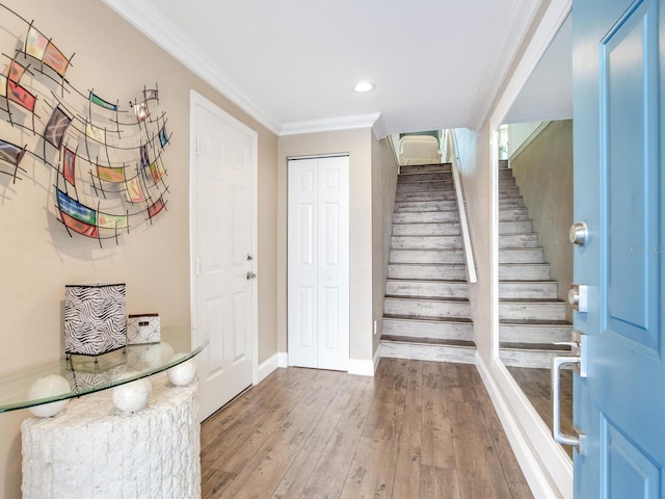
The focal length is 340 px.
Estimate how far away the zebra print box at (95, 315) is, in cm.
123.7
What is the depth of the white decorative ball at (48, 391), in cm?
100.1
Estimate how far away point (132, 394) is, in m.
1.086
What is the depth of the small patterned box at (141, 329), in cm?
149.2
